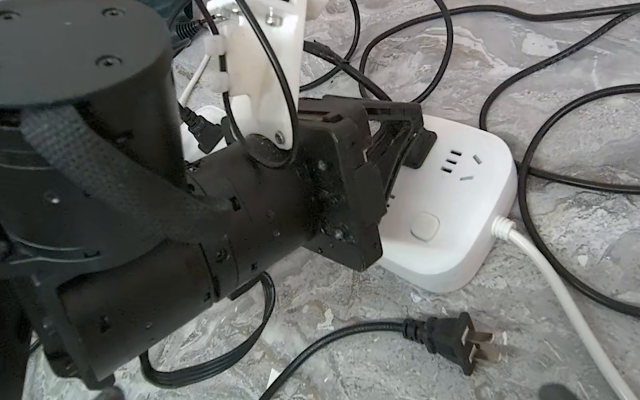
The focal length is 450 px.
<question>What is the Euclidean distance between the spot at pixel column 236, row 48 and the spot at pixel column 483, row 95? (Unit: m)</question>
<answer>0.213</answer>
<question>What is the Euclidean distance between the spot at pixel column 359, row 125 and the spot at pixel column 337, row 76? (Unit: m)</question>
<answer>0.246</answer>
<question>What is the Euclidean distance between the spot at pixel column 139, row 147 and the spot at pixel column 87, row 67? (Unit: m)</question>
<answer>0.023</answer>
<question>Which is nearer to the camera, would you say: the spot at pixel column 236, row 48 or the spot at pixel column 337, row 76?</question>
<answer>spot at pixel column 236, row 48</answer>
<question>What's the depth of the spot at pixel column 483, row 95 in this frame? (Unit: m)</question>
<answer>0.333</answer>
